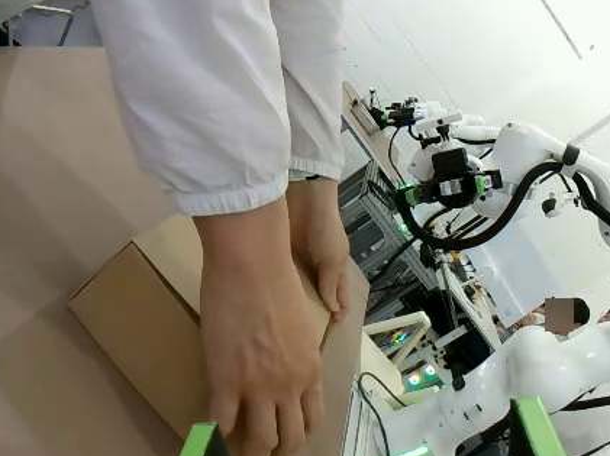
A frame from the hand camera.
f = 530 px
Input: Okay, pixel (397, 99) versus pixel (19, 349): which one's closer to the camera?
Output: pixel (19, 349)
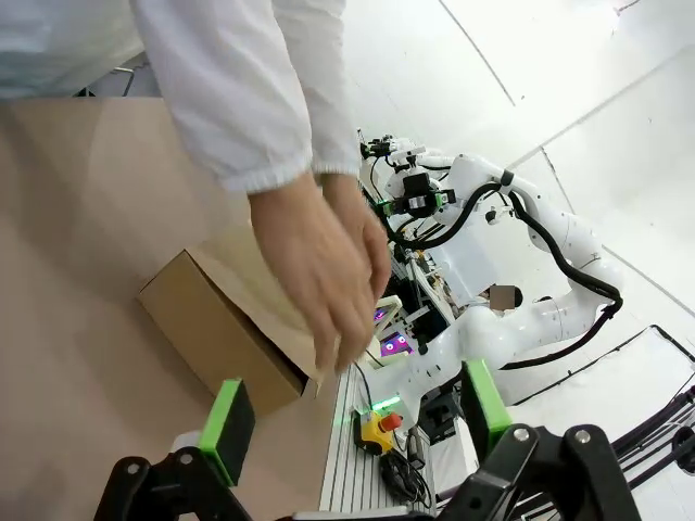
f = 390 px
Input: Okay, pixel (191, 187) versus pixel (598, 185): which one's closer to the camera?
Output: pixel (191, 187)
